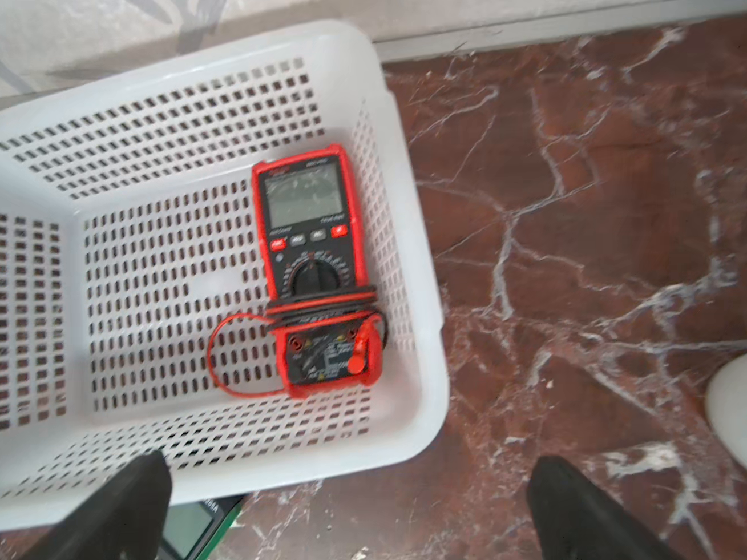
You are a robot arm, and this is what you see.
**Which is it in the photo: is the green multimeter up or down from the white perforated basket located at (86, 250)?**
down

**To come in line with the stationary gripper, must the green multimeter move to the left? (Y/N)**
N

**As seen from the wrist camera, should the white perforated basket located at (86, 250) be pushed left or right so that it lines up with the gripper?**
right

